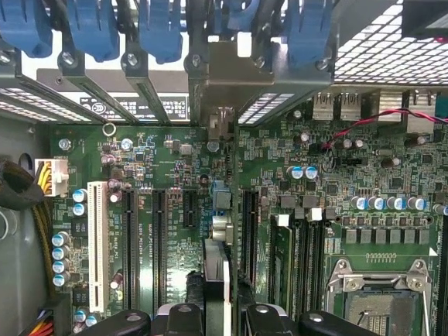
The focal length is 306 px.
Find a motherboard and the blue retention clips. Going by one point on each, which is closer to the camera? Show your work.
Motherboard: pixel (186, 165), depth ≈ 20.7 cm
Blue retention clips: pixel (158, 26), depth ≈ 8.3 cm
Comparison: 8.3 < 20.7
Closer: blue retention clips
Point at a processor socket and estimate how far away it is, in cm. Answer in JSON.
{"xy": [378, 297], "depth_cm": 21.5}
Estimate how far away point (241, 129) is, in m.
0.21
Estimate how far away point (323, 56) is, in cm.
9.6
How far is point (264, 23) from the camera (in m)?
0.09
